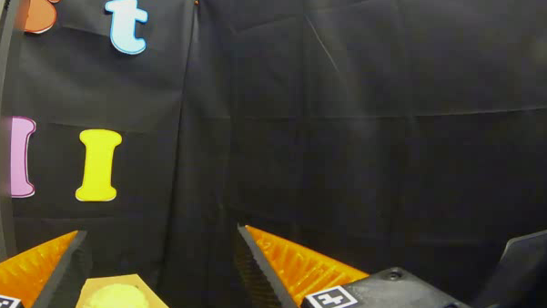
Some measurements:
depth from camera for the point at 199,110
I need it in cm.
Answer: Around 110.5 cm
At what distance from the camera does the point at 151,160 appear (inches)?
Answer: Around 43.1 in
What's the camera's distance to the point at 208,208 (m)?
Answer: Around 1.064 m
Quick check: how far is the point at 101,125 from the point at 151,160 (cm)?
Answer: Around 26.9 cm
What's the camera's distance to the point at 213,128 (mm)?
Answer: Around 1053 mm
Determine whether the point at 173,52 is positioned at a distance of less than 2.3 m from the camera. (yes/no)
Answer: Yes
